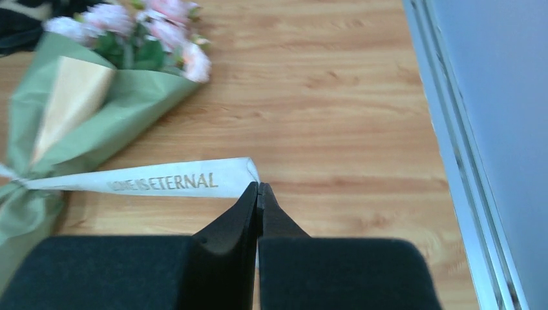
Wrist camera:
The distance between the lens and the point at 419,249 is 34.5cm.
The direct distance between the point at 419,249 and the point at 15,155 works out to 50.3cm.
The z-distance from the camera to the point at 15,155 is 32.5cm.
